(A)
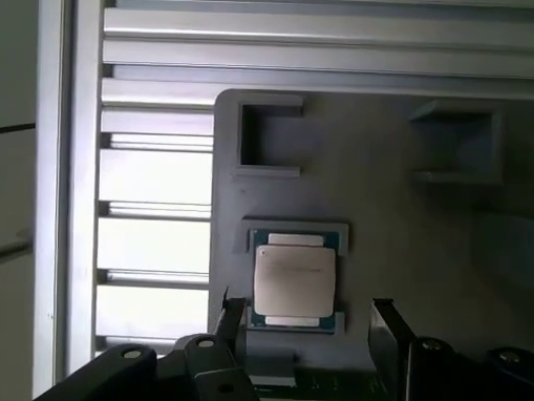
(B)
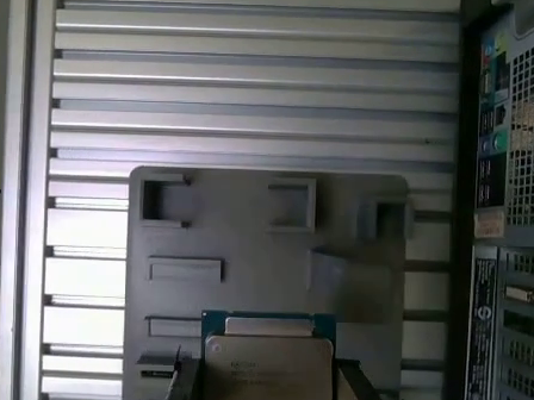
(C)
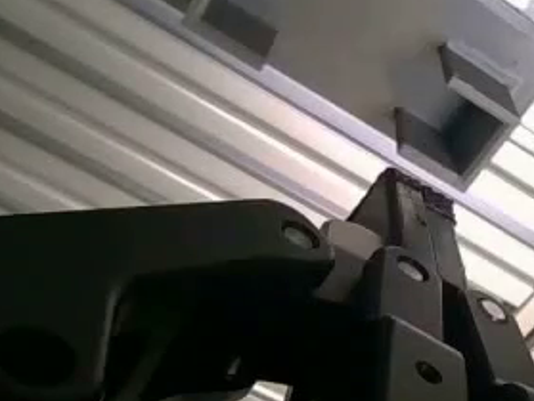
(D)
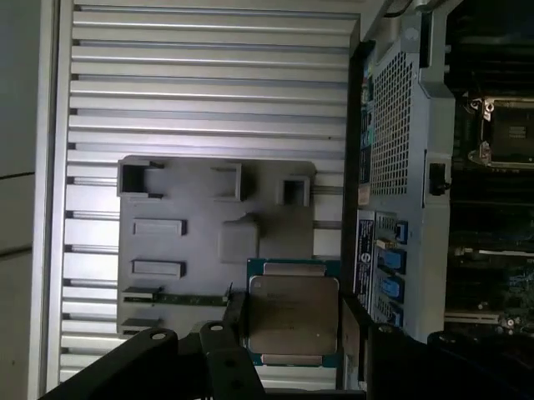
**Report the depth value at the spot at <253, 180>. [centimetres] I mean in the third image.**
35.8

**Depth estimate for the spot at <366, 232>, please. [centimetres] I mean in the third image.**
13.8

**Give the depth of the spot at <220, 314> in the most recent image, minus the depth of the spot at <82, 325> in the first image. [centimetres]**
11.6

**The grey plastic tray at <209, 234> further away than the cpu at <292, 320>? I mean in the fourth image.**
yes

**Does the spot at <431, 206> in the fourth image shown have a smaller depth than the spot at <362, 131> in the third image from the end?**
yes

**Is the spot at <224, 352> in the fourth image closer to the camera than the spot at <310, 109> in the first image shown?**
yes

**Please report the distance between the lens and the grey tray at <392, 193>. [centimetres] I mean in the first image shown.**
22.8

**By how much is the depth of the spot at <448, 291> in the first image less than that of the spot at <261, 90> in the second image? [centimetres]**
15.2

